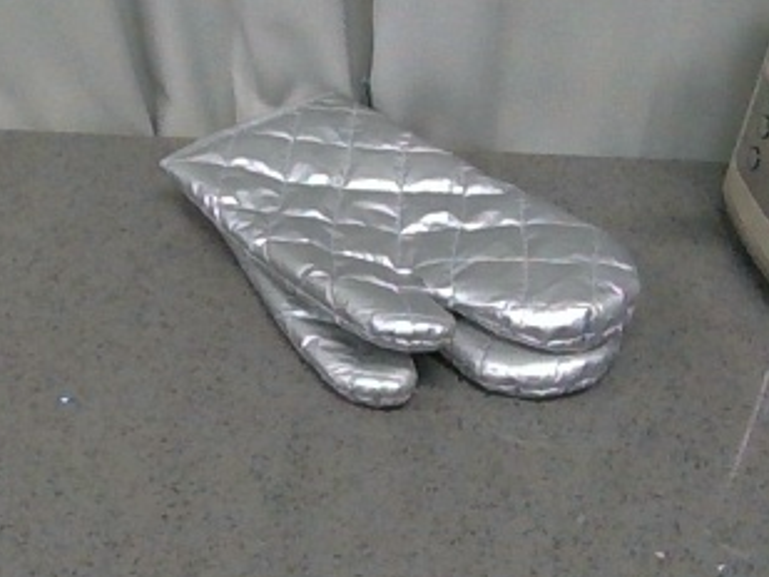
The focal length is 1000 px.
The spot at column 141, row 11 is 0.09 m above the table.
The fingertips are 0.28 m off the table.
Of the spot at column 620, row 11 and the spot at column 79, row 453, the spot at column 79, row 453 is lower.
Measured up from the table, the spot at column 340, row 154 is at 0.04 m.
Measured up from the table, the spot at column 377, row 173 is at 0.04 m.
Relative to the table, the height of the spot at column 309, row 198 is 0.03 m.
